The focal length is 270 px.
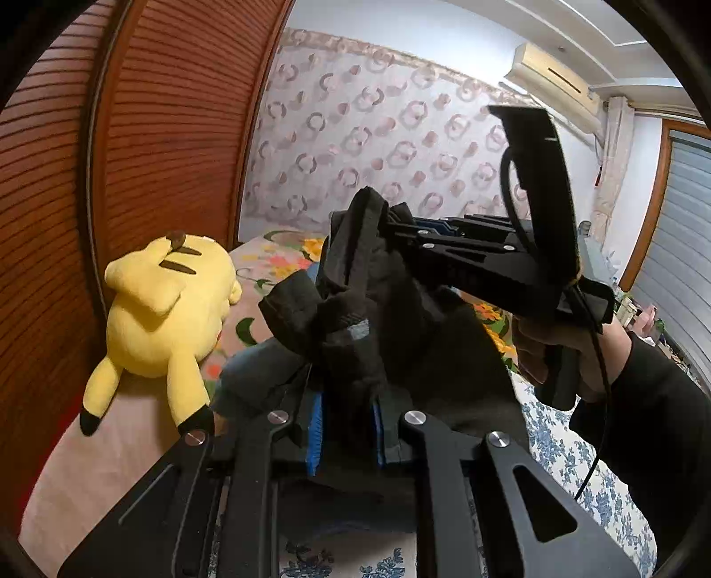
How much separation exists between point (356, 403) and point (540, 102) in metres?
2.401

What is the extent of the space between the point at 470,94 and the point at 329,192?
4.183 ft

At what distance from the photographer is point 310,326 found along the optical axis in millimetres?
102

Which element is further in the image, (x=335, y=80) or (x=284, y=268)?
(x=335, y=80)

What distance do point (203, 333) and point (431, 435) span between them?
44.6cm

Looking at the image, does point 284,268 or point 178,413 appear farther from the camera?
point 284,268

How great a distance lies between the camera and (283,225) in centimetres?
198.4

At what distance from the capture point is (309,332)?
0.101m

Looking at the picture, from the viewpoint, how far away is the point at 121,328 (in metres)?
0.329

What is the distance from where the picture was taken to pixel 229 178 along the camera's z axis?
2.876 ft

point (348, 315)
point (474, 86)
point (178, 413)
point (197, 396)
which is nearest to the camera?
point (348, 315)

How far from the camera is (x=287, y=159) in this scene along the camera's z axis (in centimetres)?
174.7

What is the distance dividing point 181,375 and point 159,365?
0.178 feet

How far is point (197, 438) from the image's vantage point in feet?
0.211

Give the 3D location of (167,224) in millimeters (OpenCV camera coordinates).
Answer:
(-497, -204, 615)

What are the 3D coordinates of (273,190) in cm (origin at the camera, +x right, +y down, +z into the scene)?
(-55.6, -80.3, 186.3)

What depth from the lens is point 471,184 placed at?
5.582 feet

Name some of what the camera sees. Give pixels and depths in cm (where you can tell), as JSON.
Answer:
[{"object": "black pants", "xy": [378, 320]}, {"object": "blue-and-white sheet", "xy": [560, 445], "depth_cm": 26.3}, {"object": "brown slatted wardrobe doors", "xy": [156, 134], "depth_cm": 42.8}, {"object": "yellow plush toy", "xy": [165, 320], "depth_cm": 35.8}]
